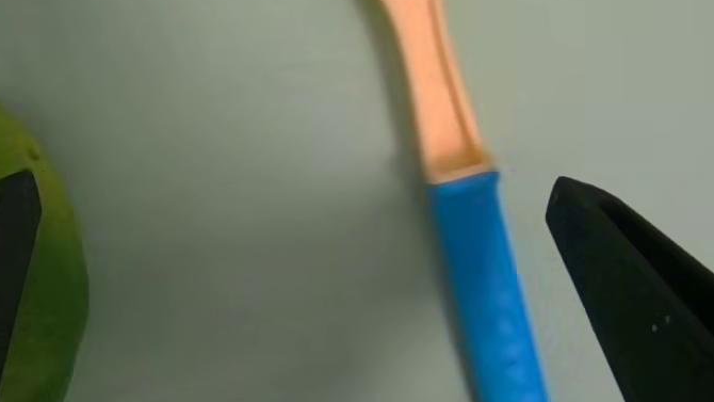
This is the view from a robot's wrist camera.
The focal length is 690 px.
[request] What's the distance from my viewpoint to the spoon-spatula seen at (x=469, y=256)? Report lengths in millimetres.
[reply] 160
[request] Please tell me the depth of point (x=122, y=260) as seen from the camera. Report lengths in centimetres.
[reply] 16.7
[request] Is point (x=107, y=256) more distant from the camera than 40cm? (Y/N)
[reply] N.
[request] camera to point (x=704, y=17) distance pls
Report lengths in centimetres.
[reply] 17.2
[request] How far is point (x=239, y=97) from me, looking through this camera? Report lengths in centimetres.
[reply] 16.8
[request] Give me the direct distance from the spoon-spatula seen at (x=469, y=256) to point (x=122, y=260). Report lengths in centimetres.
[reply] 8.4
